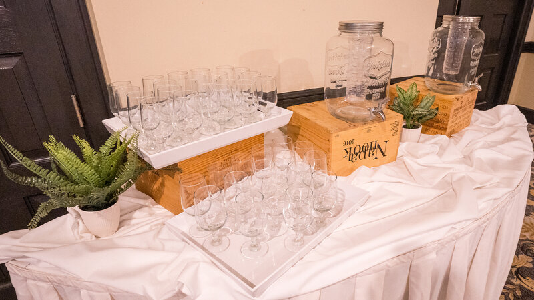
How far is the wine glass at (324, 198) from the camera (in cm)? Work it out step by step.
Edge pixels: (323, 170), (324, 224)
Actual size ≈ 18.7 cm
Apparent size = √((324 - 323)² + (224 - 170)²) = 54 px
Focal length ≈ 290 px
Depth = focal length · actual size / apparent size = 290 · 18.7 / 54 = 100.4 cm
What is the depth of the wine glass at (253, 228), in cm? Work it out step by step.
Edge pixels: (248, 190), (257, 258)
Actual size ≈ 20.7 cm
Apparent size = √((257 - 248)² + (258 - 190)²) = 69 px
Depth = focal length · actual size / apparent size = 290 · 20.7 / 69 = 87.0 cm
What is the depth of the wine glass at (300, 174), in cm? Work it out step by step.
Edge pixels: (297, 160), (297, 184)
Actual size ≈ 8.5 cm
Apparent size = 184 - 160 = 24 px
Depth = focal length · actual size / apparent size = 290 · 8.5 / 24 = 102.7 cm
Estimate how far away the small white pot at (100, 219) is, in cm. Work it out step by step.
Edge pixels: (74, 209), (120, 209)
Actual size ≈ 15.2 cm
Apparent size = 120 - 74 = 46 px
Depth = focal length · actual size / apparent size = 290 · 15.2 / 46 = 95.8 cm
